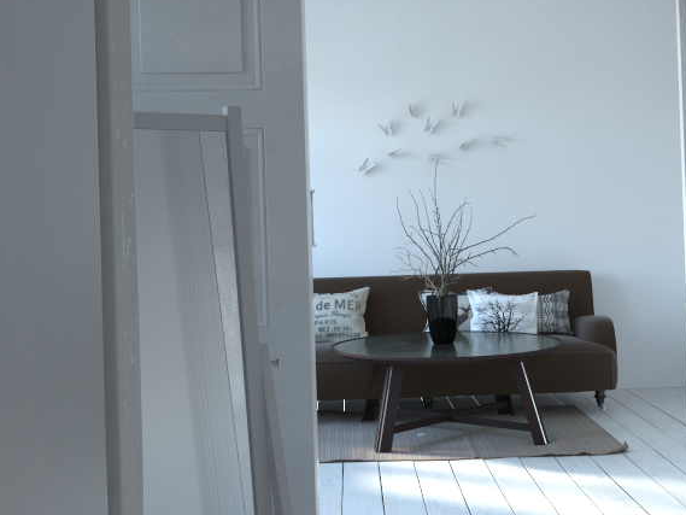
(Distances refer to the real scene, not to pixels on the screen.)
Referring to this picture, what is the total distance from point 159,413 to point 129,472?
6.40 feet

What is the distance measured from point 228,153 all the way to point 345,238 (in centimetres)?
467

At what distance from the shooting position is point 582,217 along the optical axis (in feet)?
24.0

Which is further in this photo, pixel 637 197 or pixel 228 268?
pixel 637 197

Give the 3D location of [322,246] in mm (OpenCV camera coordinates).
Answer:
(-140, -76, 7322)

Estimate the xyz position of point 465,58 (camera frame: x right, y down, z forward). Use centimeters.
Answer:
(85, -137, 728)

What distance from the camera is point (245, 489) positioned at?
261cm

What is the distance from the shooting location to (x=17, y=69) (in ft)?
1.31

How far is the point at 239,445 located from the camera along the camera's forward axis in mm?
2611

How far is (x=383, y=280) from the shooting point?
7106 millimetres

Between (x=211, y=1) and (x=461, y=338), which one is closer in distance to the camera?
(x=211, y=1)

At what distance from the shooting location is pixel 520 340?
6.06 meters

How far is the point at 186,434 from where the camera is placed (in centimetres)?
253

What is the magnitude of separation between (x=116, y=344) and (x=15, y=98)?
0.69 ft

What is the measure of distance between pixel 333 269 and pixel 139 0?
14.1 feet

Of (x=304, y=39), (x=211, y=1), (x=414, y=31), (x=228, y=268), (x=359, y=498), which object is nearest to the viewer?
(x=228, y=268)

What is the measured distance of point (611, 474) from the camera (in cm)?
495

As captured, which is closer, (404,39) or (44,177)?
(44,177)

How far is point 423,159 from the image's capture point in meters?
7.30

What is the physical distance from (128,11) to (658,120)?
23.4 ft

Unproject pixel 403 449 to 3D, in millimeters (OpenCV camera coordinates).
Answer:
(316, 1000, 5641)

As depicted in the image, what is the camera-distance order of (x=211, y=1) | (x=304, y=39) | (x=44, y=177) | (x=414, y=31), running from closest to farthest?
1. (x=44, y=177)
2. (x=211, y=1)
3. (x=304, y=39)
4. (x=414, y=31)

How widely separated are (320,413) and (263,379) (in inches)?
162
